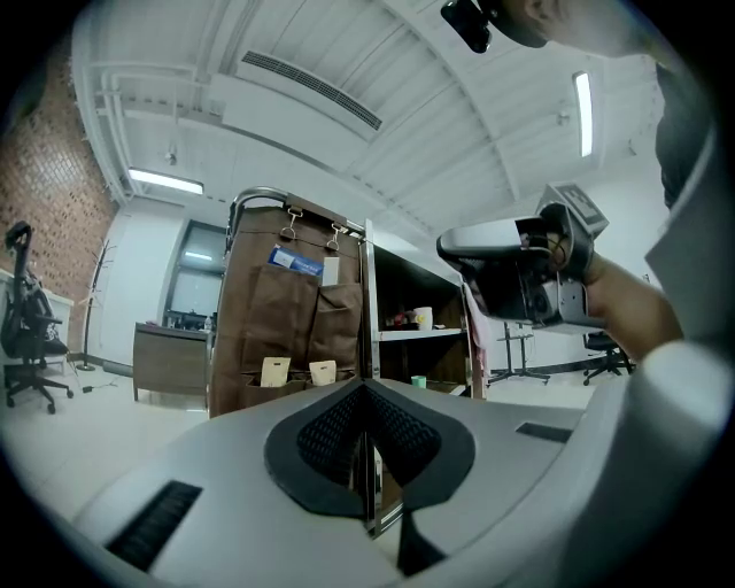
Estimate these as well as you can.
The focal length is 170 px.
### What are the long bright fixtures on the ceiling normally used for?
They are normally used to light the room.

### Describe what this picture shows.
A fisheye view over a gripper's grey and black jaws shows a room with a brown hanging fabric organizer with pockets beside a set of shelves, office chairs, a brick wall, and a person on the right holding a grey and black device.

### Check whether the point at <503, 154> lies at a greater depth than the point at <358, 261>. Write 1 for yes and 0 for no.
1

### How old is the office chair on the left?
The photo doesn't show how old the chair is, so I can't tell.

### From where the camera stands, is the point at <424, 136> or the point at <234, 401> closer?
the point at <234, 401>

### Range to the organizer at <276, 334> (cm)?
27cm

